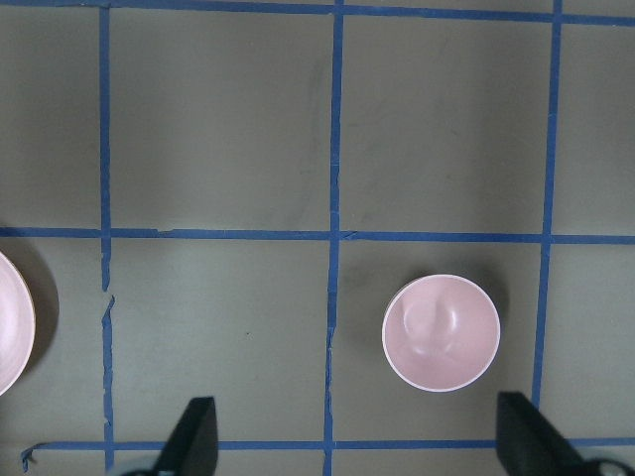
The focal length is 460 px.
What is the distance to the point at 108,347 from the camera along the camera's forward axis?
0.50 m

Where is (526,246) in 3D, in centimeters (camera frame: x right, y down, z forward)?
(22.9, 0.8, 50.8)

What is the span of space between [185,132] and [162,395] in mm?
285

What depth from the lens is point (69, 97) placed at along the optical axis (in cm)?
47.2

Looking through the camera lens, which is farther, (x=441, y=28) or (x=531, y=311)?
(x=531, y=311)

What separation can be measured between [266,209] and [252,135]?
0.260 feet

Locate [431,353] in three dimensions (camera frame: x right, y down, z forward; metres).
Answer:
(0.123, 0.125, 0.506)

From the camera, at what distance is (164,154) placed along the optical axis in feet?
1.58

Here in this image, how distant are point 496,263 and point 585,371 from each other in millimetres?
166

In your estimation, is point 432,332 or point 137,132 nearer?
point 137,132

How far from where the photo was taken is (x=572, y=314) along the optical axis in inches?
20.37

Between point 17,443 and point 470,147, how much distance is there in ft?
1.94

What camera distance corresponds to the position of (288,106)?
1.583 ft

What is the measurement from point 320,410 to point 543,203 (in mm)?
335

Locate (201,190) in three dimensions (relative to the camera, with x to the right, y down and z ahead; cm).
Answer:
(-12.3, -5.1, 48.7)

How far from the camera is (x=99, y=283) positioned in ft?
1.61

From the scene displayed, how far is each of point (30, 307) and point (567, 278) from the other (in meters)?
0.57

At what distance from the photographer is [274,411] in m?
0.51

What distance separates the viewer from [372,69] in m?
0.48

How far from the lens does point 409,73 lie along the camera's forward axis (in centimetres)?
48.5
